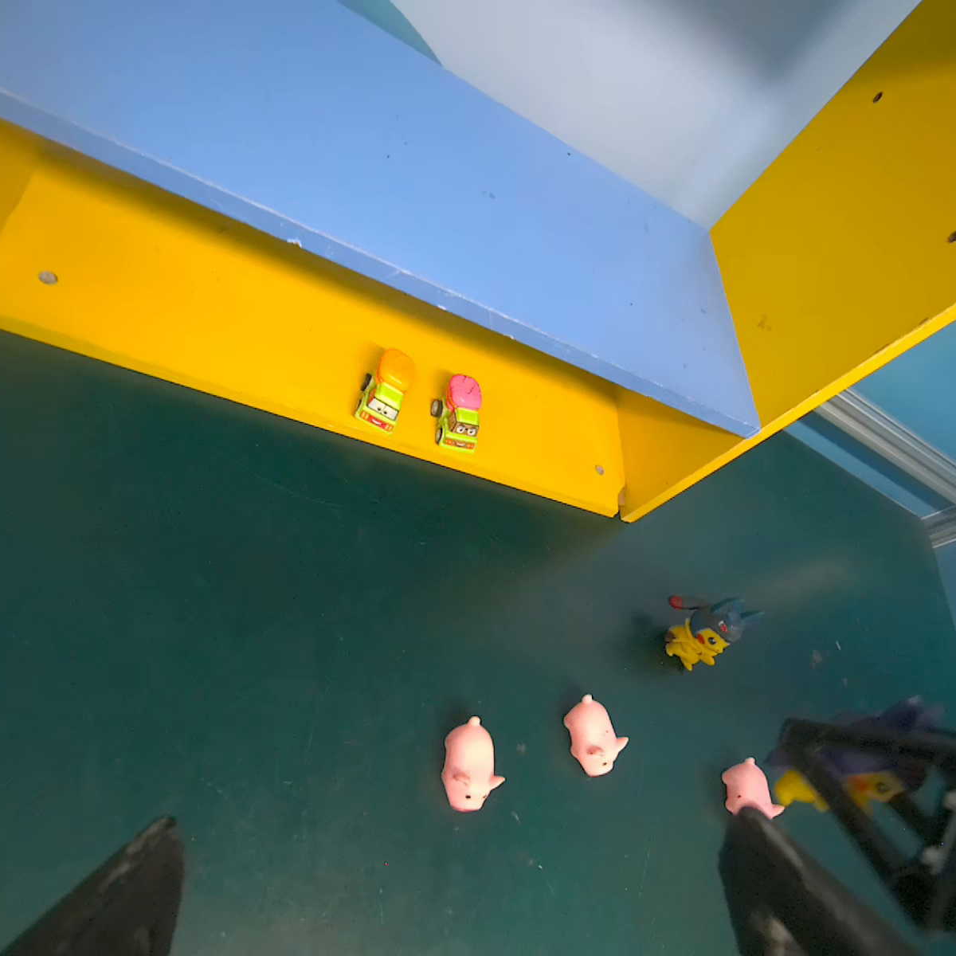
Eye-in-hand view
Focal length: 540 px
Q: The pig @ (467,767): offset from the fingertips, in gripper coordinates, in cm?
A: right: 0.7, down: 17.5, forward: 15.7
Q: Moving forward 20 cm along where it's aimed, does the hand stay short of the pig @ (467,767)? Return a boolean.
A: False
